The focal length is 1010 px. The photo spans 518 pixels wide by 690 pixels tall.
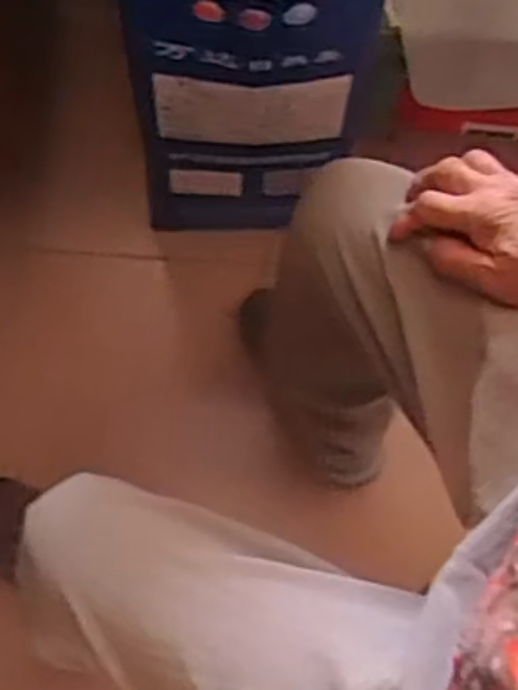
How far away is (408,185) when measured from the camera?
692mm

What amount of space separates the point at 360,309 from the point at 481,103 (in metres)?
0.46

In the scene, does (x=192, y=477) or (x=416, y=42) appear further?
(x=192, y=477)

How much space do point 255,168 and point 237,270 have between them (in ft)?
0.72

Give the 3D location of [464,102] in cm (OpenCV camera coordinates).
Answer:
(21.6, -25.4, 104.1)

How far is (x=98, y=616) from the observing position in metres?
0.60

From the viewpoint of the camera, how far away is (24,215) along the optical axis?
1100mm

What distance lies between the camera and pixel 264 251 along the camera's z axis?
1203 mm

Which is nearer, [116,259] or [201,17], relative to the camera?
[201,17]

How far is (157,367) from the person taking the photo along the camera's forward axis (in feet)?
4.09

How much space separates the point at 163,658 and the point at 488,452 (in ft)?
0.72

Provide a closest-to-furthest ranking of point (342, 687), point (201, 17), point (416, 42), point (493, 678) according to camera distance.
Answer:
1. point (493, 678)
2. point (342, 687)
3. point (201, 17)
4. point (416, 42)

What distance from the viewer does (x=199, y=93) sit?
0.86m

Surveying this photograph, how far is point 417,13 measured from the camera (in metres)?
0.94

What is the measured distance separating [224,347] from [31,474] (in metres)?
0.28

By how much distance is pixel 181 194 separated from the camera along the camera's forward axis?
1.07m

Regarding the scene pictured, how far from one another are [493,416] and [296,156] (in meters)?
0.46

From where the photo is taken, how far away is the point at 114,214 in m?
1.14

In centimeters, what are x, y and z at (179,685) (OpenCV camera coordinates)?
(-4.4, 18.5, 57.2)

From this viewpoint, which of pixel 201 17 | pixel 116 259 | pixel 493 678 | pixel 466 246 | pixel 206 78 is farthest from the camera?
pixel 116 259

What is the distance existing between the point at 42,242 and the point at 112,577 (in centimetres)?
60.8

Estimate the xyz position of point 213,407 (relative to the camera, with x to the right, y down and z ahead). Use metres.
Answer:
(-0.057, 0.077, 1.281)

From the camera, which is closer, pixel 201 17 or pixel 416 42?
pixel 201 17
